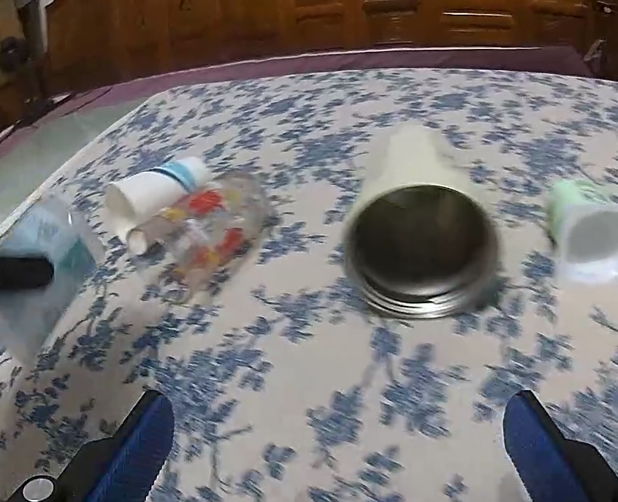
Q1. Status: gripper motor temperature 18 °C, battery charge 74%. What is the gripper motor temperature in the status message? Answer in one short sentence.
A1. The gripper motor temperature is 18 °C.

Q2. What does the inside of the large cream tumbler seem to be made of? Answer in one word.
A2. Metal

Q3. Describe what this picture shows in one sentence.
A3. Several cups and tumblers, some lying on their sides, are on a blue-flowered tablecloth, with the gripper's fingers at the bottom and carved wood in the background.

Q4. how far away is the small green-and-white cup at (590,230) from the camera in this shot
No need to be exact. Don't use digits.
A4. Two hundred forty-four millimetres

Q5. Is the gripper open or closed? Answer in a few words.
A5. It is open.

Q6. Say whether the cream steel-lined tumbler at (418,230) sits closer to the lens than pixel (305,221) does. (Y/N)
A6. Y

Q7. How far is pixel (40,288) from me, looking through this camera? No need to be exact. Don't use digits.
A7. One hundred ninety-seven millimetres

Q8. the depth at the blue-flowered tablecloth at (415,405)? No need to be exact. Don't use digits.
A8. Two hundred twenty-five millimetres

